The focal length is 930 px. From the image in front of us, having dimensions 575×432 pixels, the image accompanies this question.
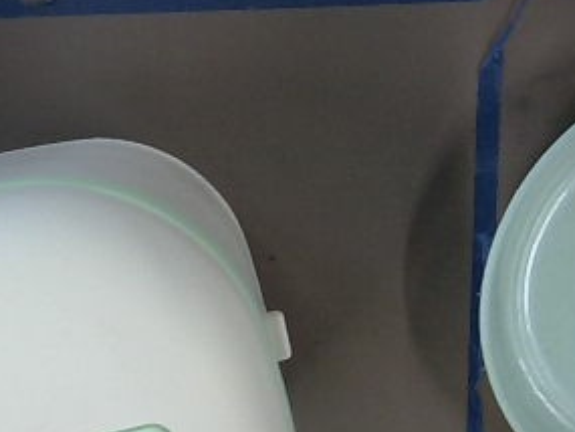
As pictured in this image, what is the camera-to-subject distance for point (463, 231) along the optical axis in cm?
40.4

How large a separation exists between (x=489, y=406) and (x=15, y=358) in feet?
0.865

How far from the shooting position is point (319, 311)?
408mm

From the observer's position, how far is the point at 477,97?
0.393 meters

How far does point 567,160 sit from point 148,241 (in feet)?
0.707

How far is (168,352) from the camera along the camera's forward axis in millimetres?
220

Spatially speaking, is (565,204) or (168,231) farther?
(565,204)

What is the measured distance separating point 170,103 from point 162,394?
191 mm

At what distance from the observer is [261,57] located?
15.17 inches

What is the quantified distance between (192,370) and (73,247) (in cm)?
4.1

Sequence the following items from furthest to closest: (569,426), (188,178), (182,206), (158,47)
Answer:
(569,426), (158,47), (188,178), (182,206)

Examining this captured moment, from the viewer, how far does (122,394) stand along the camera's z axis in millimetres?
218

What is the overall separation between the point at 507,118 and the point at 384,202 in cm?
6.2

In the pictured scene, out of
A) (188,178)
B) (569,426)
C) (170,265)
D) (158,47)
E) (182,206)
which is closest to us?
(170,265)

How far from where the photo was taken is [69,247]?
8.67 inches

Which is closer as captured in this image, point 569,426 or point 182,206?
point 182,206

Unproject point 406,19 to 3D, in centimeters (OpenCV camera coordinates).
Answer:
(4.8, -8.0, 38.5)

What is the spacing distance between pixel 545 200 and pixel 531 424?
98mm

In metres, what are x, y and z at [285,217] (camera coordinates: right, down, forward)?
(-0.001, 0.001, 0.399)

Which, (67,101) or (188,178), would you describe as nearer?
(188,178)

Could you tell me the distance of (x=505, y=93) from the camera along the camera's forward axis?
39.3 cm

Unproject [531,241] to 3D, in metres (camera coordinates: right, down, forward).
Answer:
(0.101, 0.011, 0.391)

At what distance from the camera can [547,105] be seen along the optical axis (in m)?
0.395
